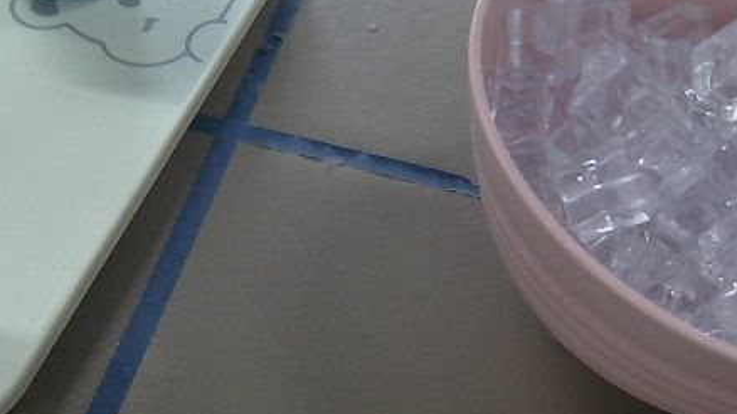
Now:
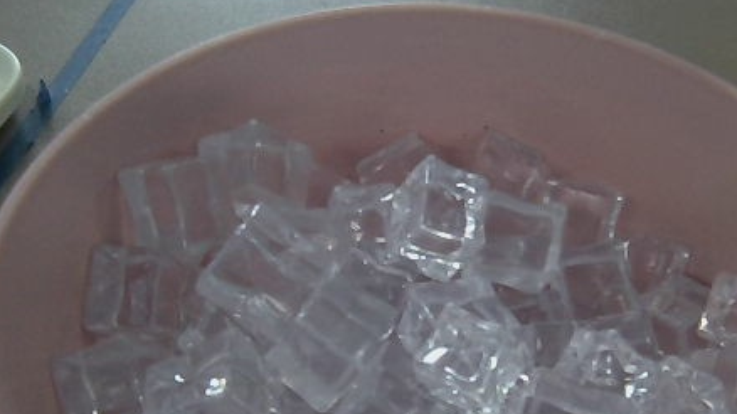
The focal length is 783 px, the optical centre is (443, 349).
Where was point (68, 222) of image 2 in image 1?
[487, 46]
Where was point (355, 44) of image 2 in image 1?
out of view
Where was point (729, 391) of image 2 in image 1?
out of view
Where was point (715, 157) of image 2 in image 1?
out of view
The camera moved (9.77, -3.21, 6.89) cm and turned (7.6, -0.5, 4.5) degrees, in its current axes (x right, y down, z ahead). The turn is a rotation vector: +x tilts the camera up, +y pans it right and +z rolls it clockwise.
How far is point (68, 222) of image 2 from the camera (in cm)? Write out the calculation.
In image 1: (487, 46)
Lens distortion: small
With the camera's turn undone = (487, 46) rotated by (-7.6, 0.5, -4.5) degrees = (473, 157)
Disparity in x = 473 − 68 = 405 px
Pixels from centre = 473 − 443 = 30 px
Depth = (focal length × move right − pixels from centre × move ahead) / disparity = (783 × 9.77 − 30 × 6.89) / 405 = (7649.91 − 206.7) / 405 = 7443.21 / 405 = 18.4 cm
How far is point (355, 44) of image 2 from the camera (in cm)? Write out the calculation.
In image 1: out of view, so can't triangulate
Estimated depth ≈ 22.7 cm
